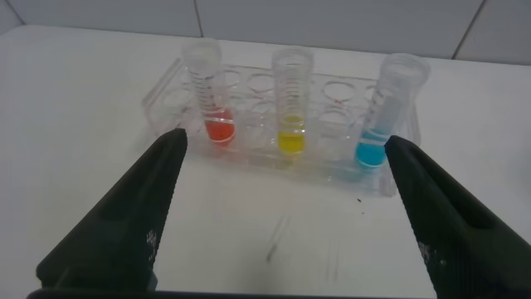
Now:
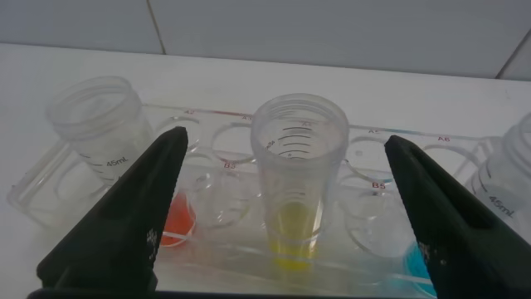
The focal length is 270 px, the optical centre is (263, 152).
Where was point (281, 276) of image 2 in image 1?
[282, 168]
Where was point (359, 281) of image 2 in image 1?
[329, 171]
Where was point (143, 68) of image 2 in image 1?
[186, 47]
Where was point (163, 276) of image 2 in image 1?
[210, 168]
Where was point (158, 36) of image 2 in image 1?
[198, 23]
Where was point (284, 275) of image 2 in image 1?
[284, 167]
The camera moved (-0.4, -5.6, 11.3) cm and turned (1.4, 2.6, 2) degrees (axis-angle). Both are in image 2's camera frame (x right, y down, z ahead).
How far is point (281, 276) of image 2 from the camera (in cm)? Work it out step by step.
Match in image 1: (282, 168)
Lens distortion: small
With the camera's turn undone = (282, 168) rotated by (-1.4, -2.6, -2) degrees = (270, 174)
Shift in y = 174 - 276 = -102 px
Pixels from centre = 174 - 152 = 22 px
Depth = (focal length · move down - pixels from centre · move ahead) / shift = (270 · (-5.6) - 22 · 11.3) / (-102) = (-1512 - 248.6) / (-102) = -1760.6 / (-102) = 17.3 cm
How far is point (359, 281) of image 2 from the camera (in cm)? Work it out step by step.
Match in image 1: (329, 171)
Lens distortion: small
With the camera's turn undone = (329, 171) rotated by (-1.4, -2.6, -2) degrees = (317, 175)
Shift in y = 175 - 281 = -106 px
Pixels from centre = 175 - 152 = 23 px
Depth = (focal length · move down - pixels from centre · move ahead) / shift = (270 · (-5.6) - 23 · 11.3) / (-106) = (-1512 - 259.9) / (-106) = -1771.9 / (-106) = 16.7 cm
